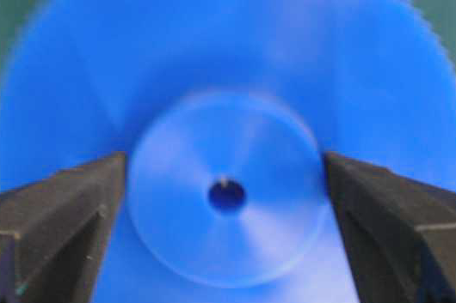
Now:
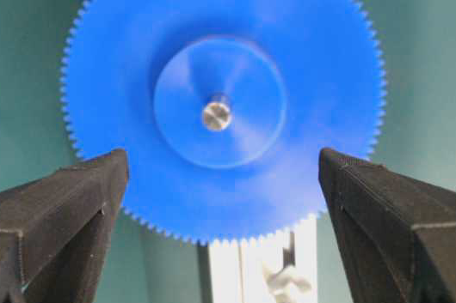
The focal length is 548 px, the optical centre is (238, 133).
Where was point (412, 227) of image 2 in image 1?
on the gripper
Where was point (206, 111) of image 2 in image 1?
moved
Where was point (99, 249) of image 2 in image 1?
on the gripper
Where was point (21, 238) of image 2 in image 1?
on the gripper
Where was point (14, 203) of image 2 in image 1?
on the gripper
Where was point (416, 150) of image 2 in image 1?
out of view
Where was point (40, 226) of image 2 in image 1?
on the gripper
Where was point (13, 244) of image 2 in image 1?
on the gripper
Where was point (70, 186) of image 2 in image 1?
on the gripper
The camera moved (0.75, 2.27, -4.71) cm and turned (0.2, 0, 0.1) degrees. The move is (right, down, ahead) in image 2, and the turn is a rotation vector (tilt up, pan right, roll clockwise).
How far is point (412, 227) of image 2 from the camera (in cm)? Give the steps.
Same point in image 1: it moves with the camera, so can't triangulate
Depth ≈ 9.8 cm
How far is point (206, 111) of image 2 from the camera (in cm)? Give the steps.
Same point in image 1: it moved, so can't triangulate
Depth ≈ 23.0 cm
